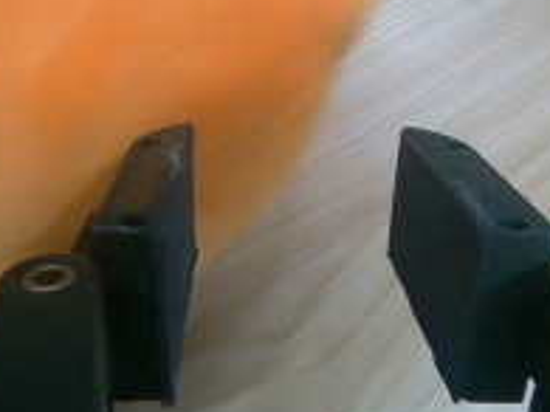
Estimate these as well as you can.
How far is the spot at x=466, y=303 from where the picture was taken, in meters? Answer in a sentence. From the viewpoint of this photo, the spot at x=466, y=303 is 0.082m away.
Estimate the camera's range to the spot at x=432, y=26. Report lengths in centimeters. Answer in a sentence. The spot at x=432, y=26 sits 20.4cm from the camera.
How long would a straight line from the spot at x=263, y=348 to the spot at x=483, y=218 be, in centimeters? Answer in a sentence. The distance separating the spot at x=263, y=348 and the spot at x=483, y=218 is roughly 10.1cm.
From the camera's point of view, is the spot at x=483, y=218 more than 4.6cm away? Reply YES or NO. YES.
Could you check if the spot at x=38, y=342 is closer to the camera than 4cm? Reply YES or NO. NO.
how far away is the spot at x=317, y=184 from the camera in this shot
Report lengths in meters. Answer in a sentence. From where the picture was taken, the spot at x=317, y=184 is about 0.184m away.
